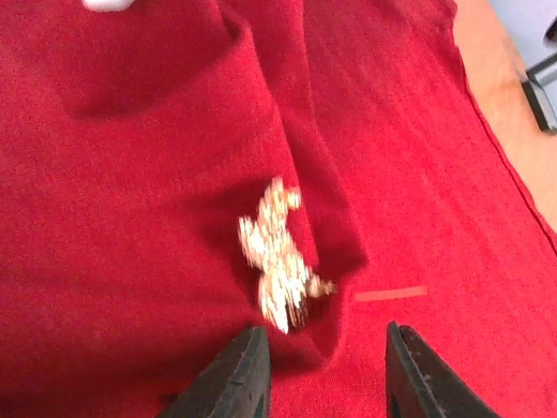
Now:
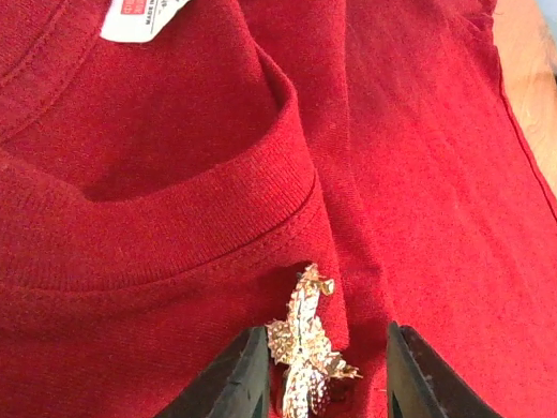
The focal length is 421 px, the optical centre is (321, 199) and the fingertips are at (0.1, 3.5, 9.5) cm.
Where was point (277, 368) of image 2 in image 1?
[252, 274]
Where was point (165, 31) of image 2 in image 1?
out of view
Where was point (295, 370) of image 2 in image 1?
[269, 278]
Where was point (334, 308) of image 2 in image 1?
[302, 223]
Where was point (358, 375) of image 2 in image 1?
[332, 290]
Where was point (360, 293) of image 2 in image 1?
[329, 220]
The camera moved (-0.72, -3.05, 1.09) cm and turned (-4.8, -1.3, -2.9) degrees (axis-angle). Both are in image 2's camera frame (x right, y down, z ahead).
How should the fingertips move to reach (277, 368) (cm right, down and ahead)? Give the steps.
Match in image 1: (252, 274)
Lens distortion: small
With the camera's turn undone = (252, 274) rotated by (4.8, 1.3, 2.9) degrees = (260, 235)
Disparity in y = 235 − 368 = -133 px
Pixels from centre = 235 − 199 = 36 px
Depth = (focal length × move down − pixels from centre × move ahead) / disparity = (421 × (-3.05) − 36 × 1.09) / (-133) = (-1284.05 − 39.24) / (-133) = -1323.29 / (-133) = 9.9 cm
Right of the camera = (x − centre x) × depth / focal length = (277 − 321) × 9.9 / 421 = -1.0 cm
Down from the camera = (y − centre y) × depth / focal length = (368 − 199) × 9.9 / 421 = 4.0 cm
Offset = (right, down, depth) − fingertips = (-1.0, 4.0, 9.9) − (0.1, 3.5, 9.5) = (-1.1, 0.5, 0.4) cm
Is that point where the fingertips would close? yes
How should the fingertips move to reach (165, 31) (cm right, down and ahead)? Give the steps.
Match in image 1: out of view, so can't triangulate
Estimated depth ≈ 11.9 cm
Right of the camera = (x − centre x) × depth / focal length = (165 − 321) × 11.9 / 421 = -4.4 cm
Down from the camera = (y − centre y) × depth / focal length = (31 − 199) × 11.9 / 421 = -4.7 cm
Offset = (right, down, depth) − fingertips = (-4.4, -4.7, 11.9) − (0.1, 3.5, 9.5) = (-4.5, -8.2, 2.4) cm
Is that point where the fingertips would close? no
